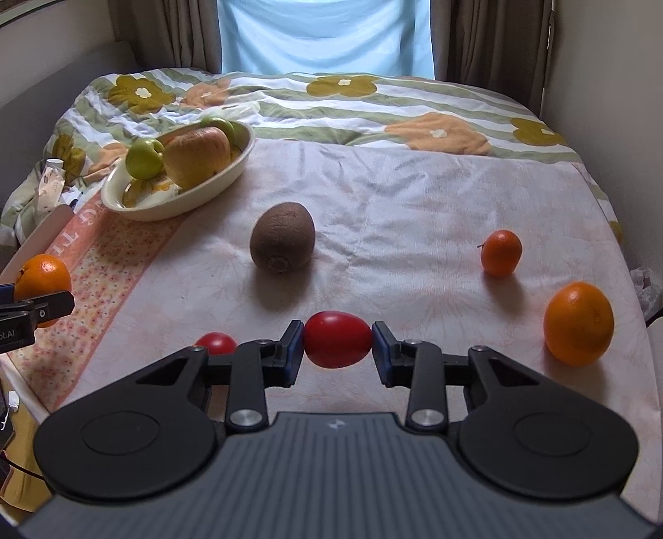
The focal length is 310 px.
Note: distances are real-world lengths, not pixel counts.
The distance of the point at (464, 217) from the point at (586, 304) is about 147 mm.
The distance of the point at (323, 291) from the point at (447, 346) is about 97 mm.
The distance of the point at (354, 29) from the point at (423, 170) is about 1401 mm.
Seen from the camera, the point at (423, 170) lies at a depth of 328 mm.
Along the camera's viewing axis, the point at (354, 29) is 1260 mm out.
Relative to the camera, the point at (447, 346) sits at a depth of 191 mm.
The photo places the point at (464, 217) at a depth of 275 mm.
